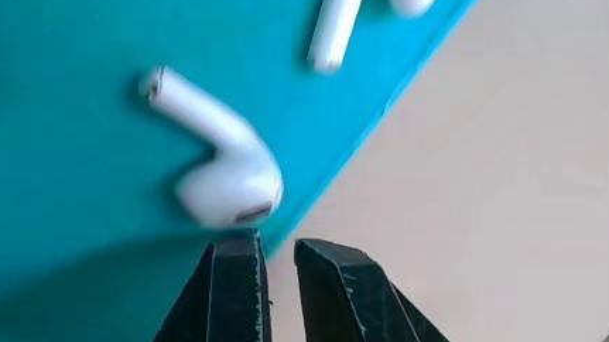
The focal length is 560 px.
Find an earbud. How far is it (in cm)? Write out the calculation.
Position in the image: (235, 190)
Edges: (197, 86), (241, 223)
Size in pixels = √((241 − 197)² + (223 − 86)²) = 144 px
Actual size ≈ 2.3 cm
Depth = focal length × actual size ÷ size in pixels = 560 × 2.3 ÷ 144 = 8.9 cm
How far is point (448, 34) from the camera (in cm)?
10.9
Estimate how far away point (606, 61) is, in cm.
12.8
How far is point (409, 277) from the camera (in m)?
0.126
